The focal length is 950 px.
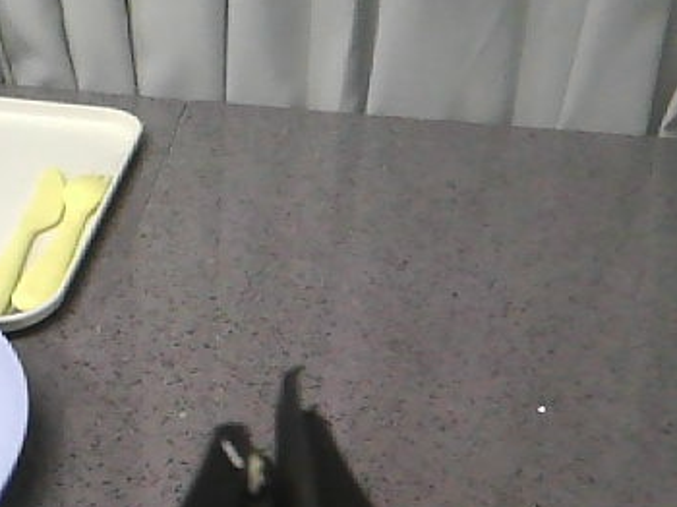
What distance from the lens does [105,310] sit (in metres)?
0.507

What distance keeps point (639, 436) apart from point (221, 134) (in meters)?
0.368

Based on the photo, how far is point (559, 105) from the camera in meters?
0.752

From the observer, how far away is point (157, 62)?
0.735 m

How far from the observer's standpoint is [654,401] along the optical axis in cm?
49.3

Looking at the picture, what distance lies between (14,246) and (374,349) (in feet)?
0.704

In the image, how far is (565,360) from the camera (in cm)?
51.3

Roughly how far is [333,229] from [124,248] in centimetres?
13.2

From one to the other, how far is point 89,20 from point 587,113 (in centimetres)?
38.8

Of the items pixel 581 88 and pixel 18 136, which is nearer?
pixel 18 136

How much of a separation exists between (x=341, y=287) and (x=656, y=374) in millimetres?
171

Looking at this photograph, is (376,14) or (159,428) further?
(376,14)

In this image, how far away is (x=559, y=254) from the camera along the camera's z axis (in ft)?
1.979

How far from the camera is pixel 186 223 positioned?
1.937 ft

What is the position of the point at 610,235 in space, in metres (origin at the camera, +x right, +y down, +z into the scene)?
(0.172, -0.012, 0.627)

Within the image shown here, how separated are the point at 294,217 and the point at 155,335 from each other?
0.487 ft

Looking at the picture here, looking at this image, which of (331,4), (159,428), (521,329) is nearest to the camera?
(159,428)

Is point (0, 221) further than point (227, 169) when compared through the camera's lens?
No

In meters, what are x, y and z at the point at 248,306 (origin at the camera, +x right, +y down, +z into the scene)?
(-0.050, 0.029, 0.523)

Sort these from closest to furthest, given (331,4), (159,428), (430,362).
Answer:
(159,428) < (430,362) < (331,4)

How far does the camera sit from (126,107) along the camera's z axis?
724mm

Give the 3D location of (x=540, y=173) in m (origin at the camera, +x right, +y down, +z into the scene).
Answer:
(0.143, -0.057, 0.693)

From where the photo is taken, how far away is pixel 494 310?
1.784 ft
